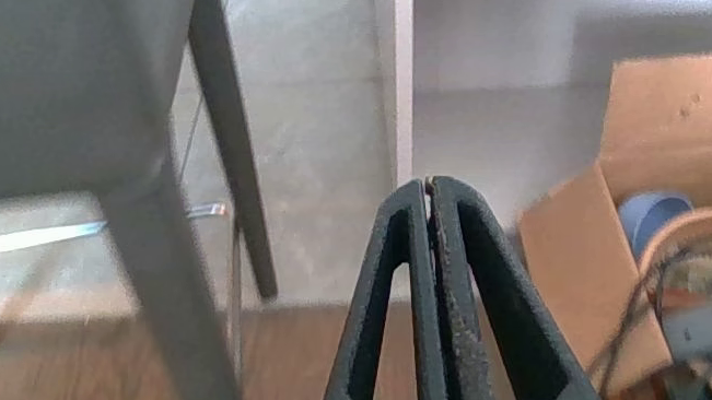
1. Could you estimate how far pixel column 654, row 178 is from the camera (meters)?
Somewhere near 0.858 m.
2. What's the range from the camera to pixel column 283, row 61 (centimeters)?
Approximately 149.8 cm.
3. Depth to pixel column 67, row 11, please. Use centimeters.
About 28.4 cm.
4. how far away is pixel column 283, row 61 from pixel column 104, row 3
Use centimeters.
Just about 122.8 cm.
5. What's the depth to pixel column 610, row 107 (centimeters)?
Estimated at 79.3 cm.
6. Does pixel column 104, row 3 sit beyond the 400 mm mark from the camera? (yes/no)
No
